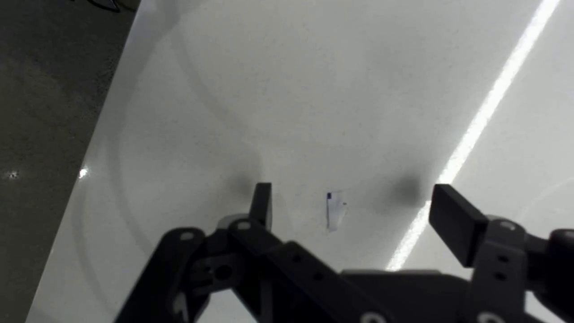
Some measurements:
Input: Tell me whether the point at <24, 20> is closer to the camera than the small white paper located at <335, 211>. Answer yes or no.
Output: No
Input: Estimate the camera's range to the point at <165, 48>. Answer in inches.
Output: 6.2 inches
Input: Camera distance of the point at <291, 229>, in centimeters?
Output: 17.7 centimeters
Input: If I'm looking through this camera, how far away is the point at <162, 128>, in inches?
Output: 6.5 inches
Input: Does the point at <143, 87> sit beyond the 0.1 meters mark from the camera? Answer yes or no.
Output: Yes
